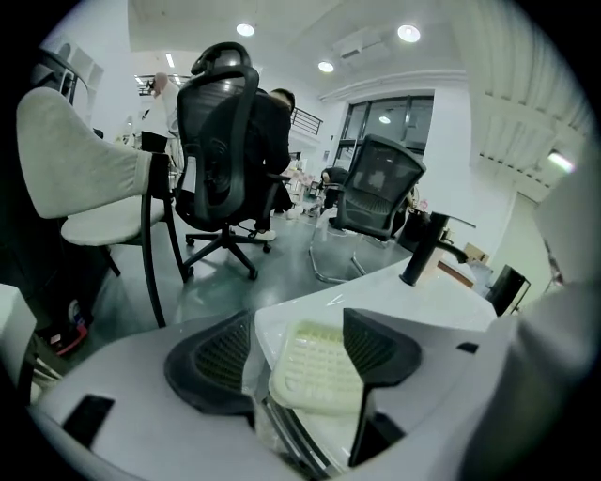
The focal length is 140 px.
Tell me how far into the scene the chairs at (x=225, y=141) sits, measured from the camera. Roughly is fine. 18 inches.
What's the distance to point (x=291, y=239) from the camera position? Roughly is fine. 61 inches.
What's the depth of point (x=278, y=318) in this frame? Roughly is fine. 6 inches.
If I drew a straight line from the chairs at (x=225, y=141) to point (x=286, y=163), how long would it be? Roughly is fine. 13 inches.
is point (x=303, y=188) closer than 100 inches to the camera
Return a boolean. True
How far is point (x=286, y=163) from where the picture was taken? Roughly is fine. 27 inches.
